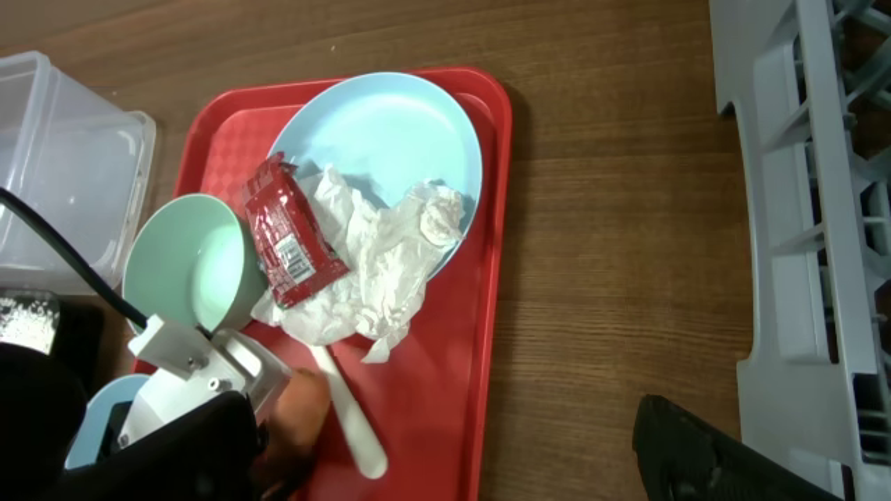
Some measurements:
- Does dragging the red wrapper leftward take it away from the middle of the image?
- Yes.
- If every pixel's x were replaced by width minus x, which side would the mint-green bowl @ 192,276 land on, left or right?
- Right.
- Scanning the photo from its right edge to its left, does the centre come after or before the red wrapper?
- Before.
